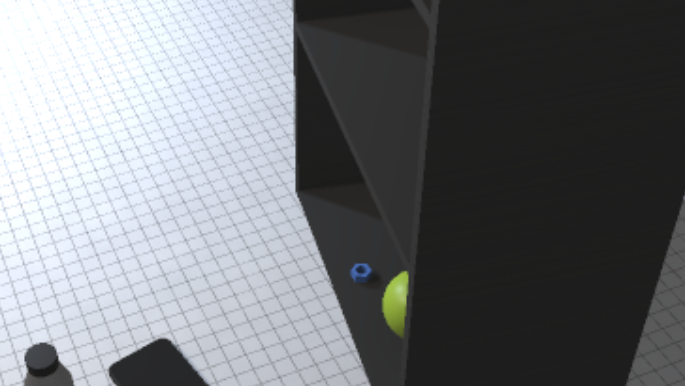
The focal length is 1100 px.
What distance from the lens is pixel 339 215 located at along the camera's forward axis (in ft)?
4.26

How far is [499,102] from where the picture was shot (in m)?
0.80

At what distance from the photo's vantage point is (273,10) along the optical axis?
5.356 feet

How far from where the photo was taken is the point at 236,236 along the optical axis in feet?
4.22
